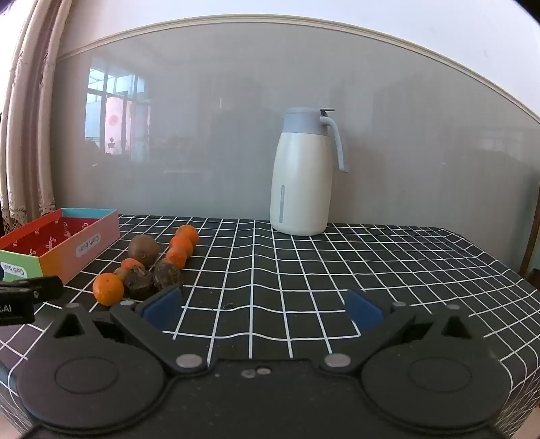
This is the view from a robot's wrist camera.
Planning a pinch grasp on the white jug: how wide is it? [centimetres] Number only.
12.6
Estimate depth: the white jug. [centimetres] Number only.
49.1
